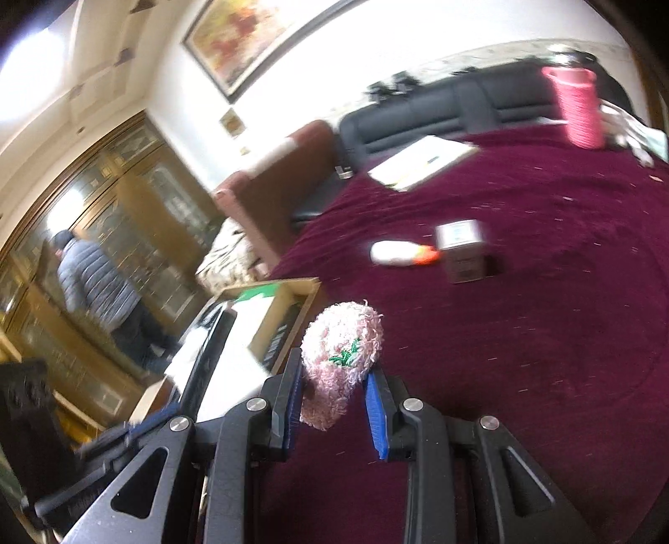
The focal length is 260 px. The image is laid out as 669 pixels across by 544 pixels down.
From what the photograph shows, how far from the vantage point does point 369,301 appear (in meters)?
0.271

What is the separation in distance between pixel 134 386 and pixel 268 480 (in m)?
3.073

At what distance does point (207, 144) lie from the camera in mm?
2283

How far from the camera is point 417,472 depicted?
0.163 feet

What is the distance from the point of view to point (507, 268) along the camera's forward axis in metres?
0.196

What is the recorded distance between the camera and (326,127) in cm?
155.5

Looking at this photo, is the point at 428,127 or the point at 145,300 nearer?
the point at 428,127

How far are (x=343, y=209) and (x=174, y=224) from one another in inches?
114.06

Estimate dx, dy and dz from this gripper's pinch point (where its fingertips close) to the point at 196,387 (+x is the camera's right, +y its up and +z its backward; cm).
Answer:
(-8.6, -2.6, -0.8)

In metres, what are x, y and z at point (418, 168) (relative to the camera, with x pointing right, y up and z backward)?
(0.166, 0.228, -0.428)

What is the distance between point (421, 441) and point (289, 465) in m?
0.170

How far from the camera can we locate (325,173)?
1553 millimetres

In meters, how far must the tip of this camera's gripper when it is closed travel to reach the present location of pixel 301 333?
0.123

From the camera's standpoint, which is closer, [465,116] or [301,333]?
[301,333]

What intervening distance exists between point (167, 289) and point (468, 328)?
10.211 ft

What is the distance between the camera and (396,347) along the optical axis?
0.212 m

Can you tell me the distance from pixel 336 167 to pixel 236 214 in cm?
73.9

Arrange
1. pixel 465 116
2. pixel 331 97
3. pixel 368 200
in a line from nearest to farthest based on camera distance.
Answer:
pixel 368 200 < pixel 465 116 < pixel 331 97

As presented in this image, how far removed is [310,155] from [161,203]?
2.123 m

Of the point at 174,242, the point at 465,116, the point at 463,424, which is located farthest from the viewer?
the point at 174,242

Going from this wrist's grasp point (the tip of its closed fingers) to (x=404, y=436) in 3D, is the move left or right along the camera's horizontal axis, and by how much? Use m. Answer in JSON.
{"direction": "right", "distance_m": 0.022}

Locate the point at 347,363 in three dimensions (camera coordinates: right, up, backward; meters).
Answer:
(0.007, -0.029, -0.097)

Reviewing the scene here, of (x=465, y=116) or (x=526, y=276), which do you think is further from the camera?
(x=465, y=116)

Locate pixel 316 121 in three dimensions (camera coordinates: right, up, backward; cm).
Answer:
(-10.1, 118.8, -154.6)

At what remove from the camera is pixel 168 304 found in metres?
2.570

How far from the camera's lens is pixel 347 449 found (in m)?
0.167

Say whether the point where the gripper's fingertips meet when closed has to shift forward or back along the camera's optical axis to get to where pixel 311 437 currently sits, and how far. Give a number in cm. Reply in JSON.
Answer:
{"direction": "forward", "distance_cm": 6.1}
